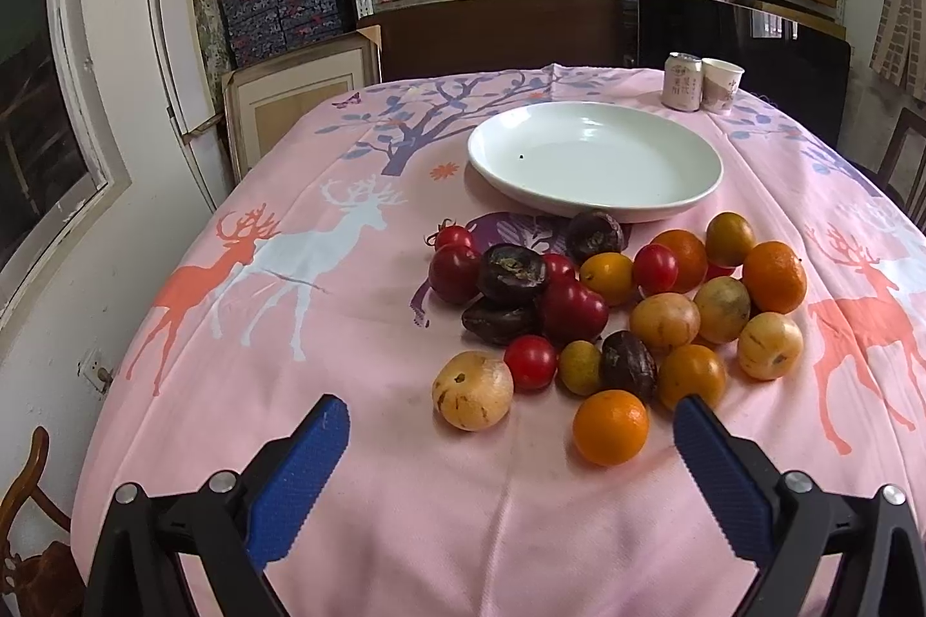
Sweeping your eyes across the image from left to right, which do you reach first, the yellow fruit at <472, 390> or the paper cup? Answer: The yellow fruit
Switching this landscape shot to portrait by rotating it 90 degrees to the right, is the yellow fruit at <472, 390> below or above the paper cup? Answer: Above
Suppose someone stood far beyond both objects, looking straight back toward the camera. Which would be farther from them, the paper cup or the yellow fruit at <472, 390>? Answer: The yellow fruit
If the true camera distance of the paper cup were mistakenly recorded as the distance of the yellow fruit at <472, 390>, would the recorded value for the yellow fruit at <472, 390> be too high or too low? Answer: Too high
